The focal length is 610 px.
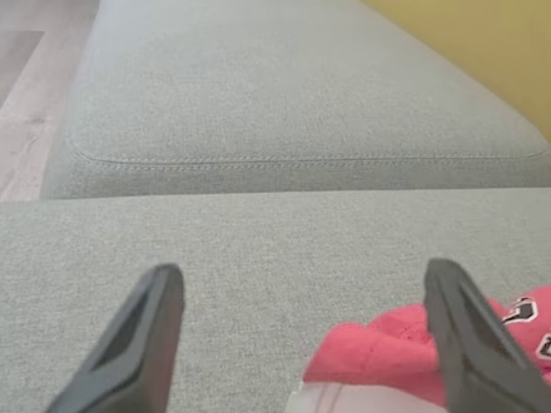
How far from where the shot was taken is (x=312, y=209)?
42.7cm

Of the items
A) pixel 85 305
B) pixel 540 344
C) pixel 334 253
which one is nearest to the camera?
pixel 540 344

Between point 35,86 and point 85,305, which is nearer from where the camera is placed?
point 85,305

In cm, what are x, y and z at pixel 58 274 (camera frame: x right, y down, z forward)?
(-11.8, 3.7, 33.6)

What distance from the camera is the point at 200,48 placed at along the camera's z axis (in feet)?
2.611

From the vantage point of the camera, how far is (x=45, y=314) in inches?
11.97

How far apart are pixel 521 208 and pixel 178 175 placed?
305 millimetres

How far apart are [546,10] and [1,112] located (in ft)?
4.256

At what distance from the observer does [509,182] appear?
64.8 centimetres

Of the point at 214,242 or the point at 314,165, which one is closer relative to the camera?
the point at 214,242

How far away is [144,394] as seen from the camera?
8.0cm

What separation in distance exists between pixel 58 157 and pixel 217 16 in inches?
16.71

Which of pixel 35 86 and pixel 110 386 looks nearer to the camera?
pixel 110 386

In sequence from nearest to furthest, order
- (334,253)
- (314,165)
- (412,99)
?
1. (334,253)
2. (314,165)
3. (412,99)

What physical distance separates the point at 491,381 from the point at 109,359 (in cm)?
5.2

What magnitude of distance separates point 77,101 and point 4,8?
2.205 meters

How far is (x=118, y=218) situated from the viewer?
0.404m

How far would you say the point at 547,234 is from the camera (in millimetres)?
399

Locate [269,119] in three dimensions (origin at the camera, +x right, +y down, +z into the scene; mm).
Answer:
(-5, -89, 631)

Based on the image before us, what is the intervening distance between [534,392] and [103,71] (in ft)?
2.448

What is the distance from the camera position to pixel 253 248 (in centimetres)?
36.9

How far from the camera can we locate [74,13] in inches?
101.71

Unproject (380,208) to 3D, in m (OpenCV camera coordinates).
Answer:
(0.074, 0.001, 0.431)
